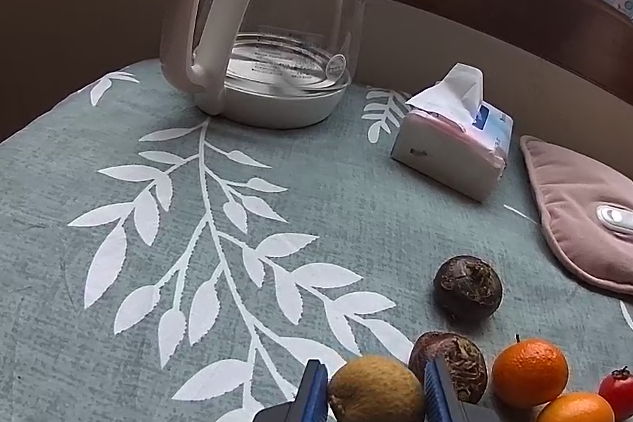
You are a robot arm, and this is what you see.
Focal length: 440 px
Of the small red tomato at pixel (621, 389) and the tissue pack at pixel (452, 137), which lies nearer to the camera?
Answer: small red tomato
What's the grasp width for the tissue pack at pixel (452, 137)? Measure in cm. Leave out the unit.
Answer: 9.5
